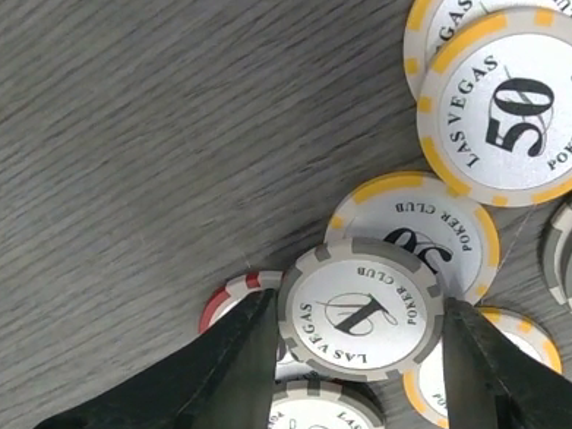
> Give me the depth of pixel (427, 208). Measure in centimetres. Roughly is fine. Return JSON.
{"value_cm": 13}
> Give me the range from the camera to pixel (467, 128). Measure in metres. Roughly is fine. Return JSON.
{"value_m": 0.12}
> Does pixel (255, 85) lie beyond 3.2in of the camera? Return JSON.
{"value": true}
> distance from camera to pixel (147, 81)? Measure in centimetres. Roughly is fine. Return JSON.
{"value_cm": 14}
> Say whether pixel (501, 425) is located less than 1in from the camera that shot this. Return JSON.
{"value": false}
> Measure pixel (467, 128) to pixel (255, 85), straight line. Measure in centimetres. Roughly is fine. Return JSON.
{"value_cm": 4}
